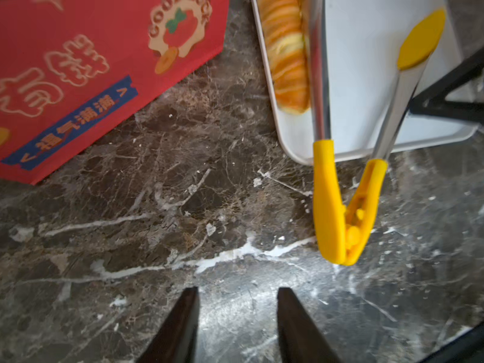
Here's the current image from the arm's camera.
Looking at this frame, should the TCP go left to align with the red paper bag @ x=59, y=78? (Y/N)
Y
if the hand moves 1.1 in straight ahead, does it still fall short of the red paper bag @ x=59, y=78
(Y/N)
Y
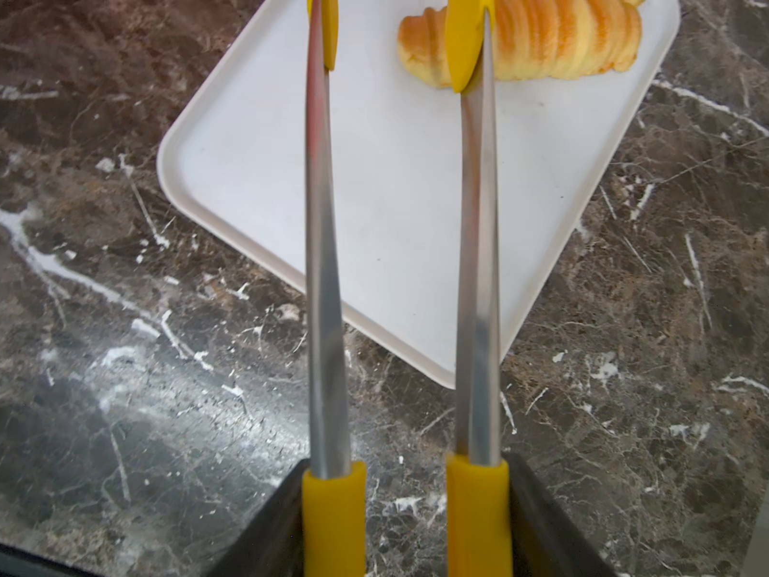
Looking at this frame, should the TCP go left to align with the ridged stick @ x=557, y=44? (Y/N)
N
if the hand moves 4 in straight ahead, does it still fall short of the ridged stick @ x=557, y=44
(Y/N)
Y
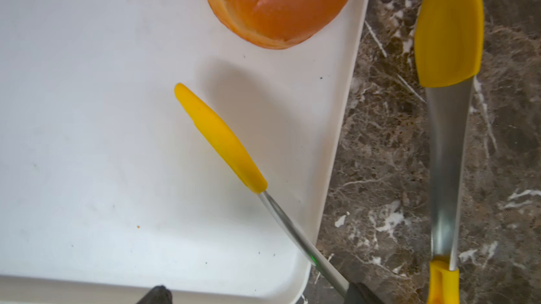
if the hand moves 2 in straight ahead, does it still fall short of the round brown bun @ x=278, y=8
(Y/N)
Y
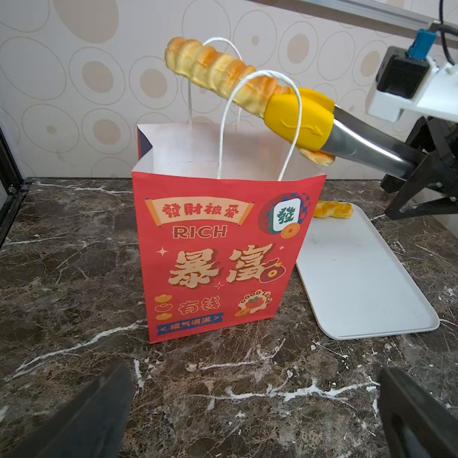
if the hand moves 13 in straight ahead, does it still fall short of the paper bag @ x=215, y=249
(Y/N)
N
